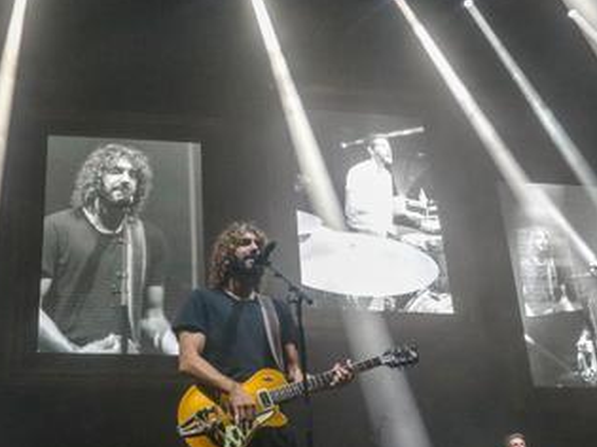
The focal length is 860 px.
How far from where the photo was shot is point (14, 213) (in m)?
6.29

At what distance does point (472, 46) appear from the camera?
8.05 metres

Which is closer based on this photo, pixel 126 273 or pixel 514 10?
pixel 126 273

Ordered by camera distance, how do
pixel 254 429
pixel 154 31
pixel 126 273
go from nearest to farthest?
pixel 254 429, pixel 126 273, pixel 154 31

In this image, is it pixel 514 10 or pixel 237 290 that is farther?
pixel 514 10

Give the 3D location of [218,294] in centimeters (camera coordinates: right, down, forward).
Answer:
(-31, 28, 335)

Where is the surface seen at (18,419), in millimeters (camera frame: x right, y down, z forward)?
(-1956, 1371, 5865)

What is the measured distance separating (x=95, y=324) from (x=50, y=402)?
63 centimetres

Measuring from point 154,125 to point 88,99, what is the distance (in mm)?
594

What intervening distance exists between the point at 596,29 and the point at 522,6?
0.68 meters

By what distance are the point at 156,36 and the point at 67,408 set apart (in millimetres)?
3210

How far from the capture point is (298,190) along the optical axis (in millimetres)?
6907

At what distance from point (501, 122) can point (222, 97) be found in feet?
8.19

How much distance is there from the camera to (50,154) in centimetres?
649

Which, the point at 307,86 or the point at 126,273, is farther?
the point at 307,86

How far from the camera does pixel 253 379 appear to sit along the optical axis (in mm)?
3146

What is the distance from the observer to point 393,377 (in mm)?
6694

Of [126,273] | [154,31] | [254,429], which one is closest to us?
[254,429]

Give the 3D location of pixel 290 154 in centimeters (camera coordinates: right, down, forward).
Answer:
(-7, -56, 703)

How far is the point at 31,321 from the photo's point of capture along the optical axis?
600 centimetres

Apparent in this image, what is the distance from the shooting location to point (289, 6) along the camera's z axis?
7.58 m

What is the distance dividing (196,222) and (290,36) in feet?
6.67

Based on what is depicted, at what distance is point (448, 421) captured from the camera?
668cm
